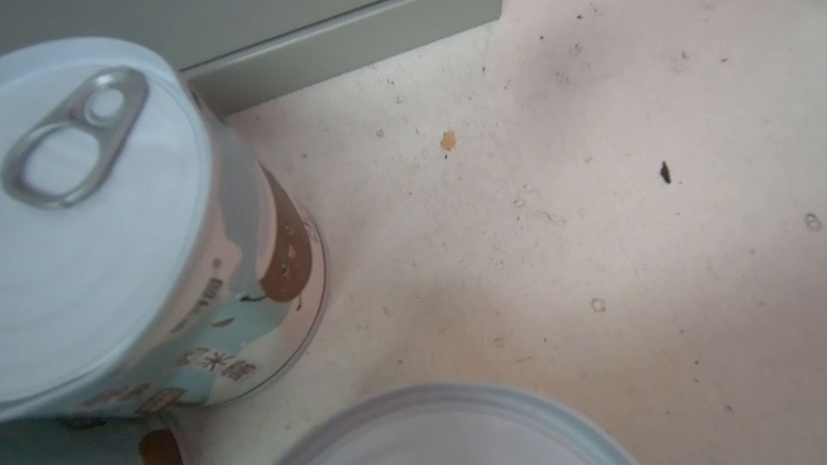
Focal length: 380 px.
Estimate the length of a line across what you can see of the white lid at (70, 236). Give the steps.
Actual span ~ 7.1 cm
Opposite edges: (70, 39), (70, 381)
Apparent span = 381 - 39 = 342 px
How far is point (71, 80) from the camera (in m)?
0.08
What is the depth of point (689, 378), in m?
0.12
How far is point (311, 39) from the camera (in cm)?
13.7
